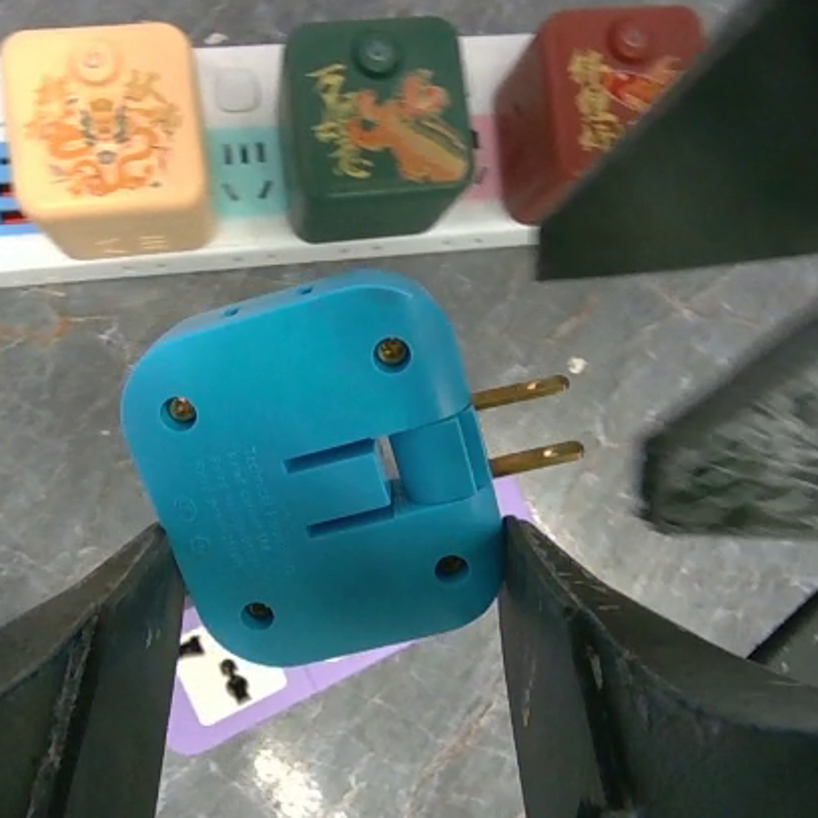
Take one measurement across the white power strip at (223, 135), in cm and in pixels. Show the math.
Physical size ≈ 8.2 cm
Edge pixels: (219, 46), (229, 269)
Size in pixels = √((229 - 219)² + (269 - 46)²) = 223 px
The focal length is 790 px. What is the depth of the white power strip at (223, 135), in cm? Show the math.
Distance from the camera = focal length · physical size / size in pixels = 790 · 8.2 / 223 = 29.0 cm
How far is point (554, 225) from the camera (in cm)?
16.3
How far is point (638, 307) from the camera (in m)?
0.345
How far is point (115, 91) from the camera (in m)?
0.229
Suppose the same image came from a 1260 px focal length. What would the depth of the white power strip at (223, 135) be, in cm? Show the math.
Distance from the camera = focal length · physical size / size in pixels = 1260 · 8.2 / 223 = 46.3 cm
